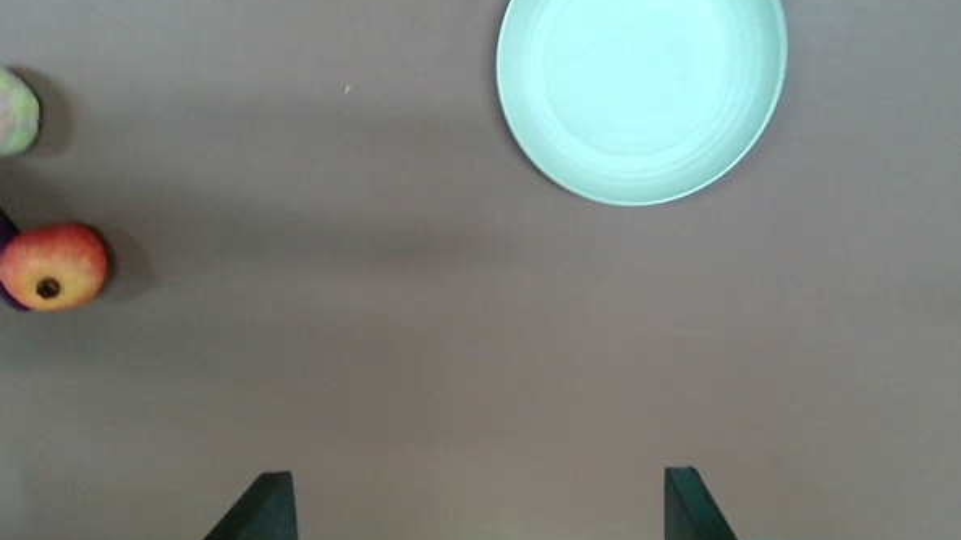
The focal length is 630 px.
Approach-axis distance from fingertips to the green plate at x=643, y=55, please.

~363 millimetres.

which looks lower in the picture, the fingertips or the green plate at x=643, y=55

The fingertips.

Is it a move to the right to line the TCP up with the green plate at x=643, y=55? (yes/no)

Yes.

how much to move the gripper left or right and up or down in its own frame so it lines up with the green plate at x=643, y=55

112 millimetres to the right; 177 millimetres up.

